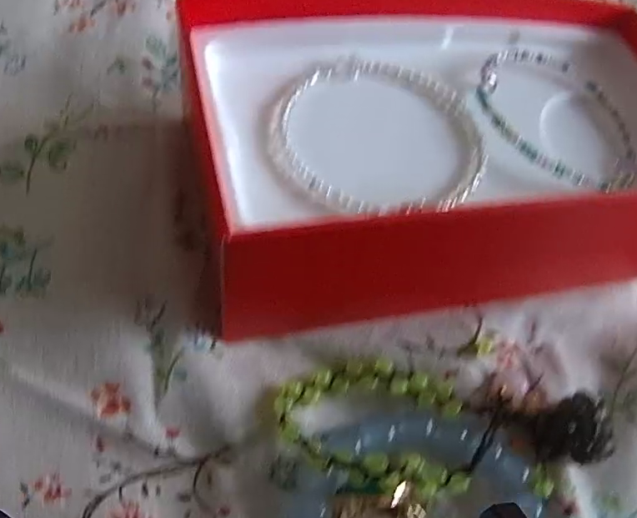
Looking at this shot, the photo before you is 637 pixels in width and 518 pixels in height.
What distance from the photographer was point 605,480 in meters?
0.17

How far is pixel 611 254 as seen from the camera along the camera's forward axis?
185 mm

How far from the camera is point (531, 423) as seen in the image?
17.8 centimetres

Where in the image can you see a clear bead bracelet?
(279, 140)

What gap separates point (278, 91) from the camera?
0.18m

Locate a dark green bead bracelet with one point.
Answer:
(525, 156)

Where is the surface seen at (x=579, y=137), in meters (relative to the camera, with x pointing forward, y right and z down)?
(0.197, 0.092, -0.044)

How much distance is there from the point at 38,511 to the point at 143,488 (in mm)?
31

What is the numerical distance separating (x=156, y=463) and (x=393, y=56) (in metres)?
0.15

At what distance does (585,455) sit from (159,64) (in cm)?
20.5

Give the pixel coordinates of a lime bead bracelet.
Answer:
(367, 374)

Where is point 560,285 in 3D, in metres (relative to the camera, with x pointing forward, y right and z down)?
(0.196, 0.083, 0.007)

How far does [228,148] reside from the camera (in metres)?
0.17

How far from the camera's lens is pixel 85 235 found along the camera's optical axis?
18.3cm

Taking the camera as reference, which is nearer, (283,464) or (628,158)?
(283,464)

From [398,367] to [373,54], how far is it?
10.2 cm

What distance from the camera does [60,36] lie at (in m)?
0.23

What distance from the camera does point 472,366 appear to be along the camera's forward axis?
18.4 centimetres

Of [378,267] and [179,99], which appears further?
[179,99]

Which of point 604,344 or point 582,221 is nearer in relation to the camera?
point 582,221

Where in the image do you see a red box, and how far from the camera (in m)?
[459,266], 0.167 m
